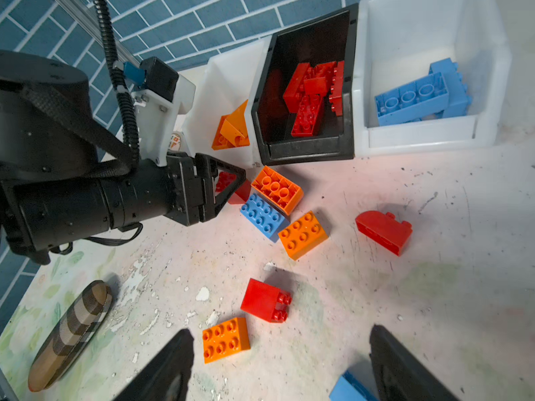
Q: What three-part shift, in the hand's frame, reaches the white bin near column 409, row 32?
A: right 17.0 cm; up 14.7 cm; forward 29.3 cm
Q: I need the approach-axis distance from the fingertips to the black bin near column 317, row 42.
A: 32.8 cm
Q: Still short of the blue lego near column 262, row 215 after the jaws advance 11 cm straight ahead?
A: yes
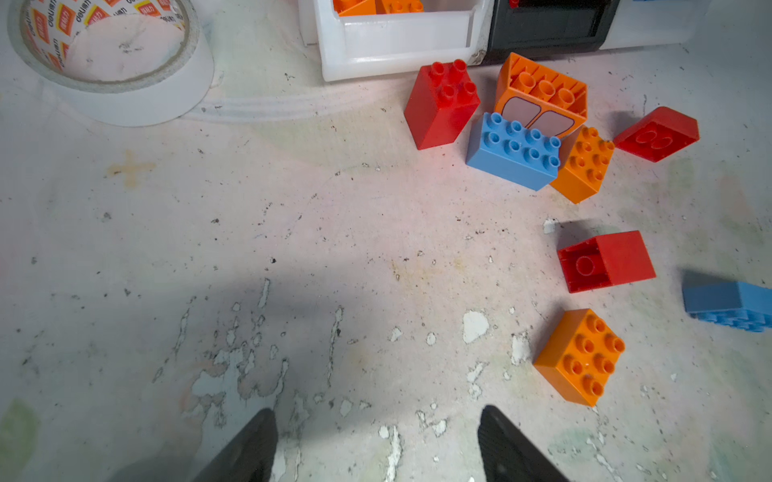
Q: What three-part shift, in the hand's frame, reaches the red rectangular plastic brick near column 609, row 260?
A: right 15.2 cm; up 0.7 cm; forward 9.4 cm
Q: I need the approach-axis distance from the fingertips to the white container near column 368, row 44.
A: 14.8 cm
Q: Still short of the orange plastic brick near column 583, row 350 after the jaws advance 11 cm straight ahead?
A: no
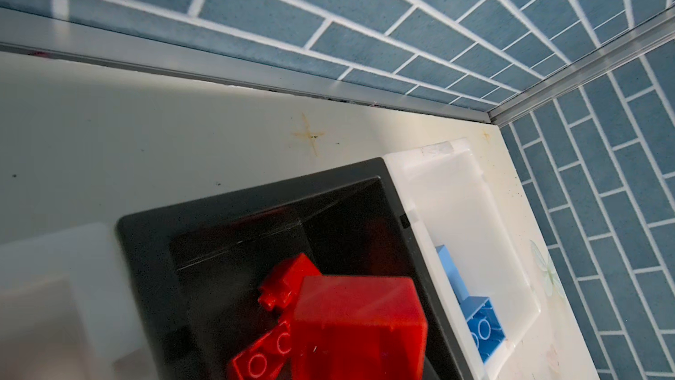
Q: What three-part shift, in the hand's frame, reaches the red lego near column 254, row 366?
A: left 4.7 cm; down 4.8 cm; forward 3.0 cm
